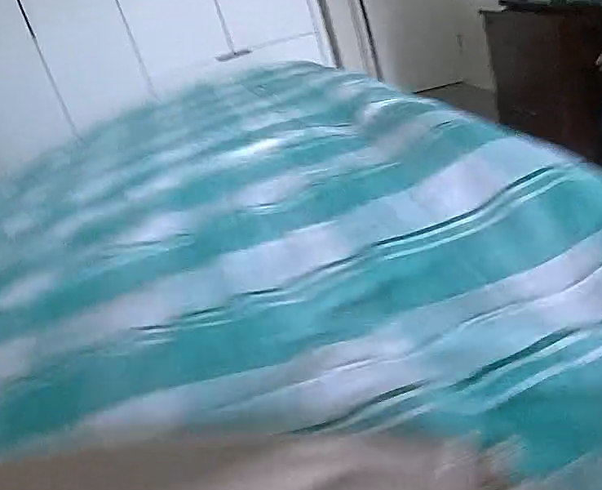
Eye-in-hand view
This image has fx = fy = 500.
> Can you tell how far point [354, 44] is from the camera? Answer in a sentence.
As far as I can tell, point [354, 44] is 8.3ft from the camera.
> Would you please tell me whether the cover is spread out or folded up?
It is spread out.
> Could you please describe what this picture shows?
It is a blurry view across a bed with a teal and white striped cover, with white panels behind it and a dark piece of furniture at the upper right.
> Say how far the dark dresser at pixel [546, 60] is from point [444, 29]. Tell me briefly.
Straight-line distance, the dark dresser at pixel [546, 60] to point [444, 29]: 4.5ft.
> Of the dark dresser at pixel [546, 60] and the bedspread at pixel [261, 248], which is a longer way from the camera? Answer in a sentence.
Measured from the camera, the farther of the dark dresser at pixel [546, 60] and the bedspread at pixel [261, 248] is the dark dresser.
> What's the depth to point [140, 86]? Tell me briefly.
The distance between the lens and point [140, 86] is 6.9ft.
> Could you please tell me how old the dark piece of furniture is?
Sorry, the photo can't show its age.
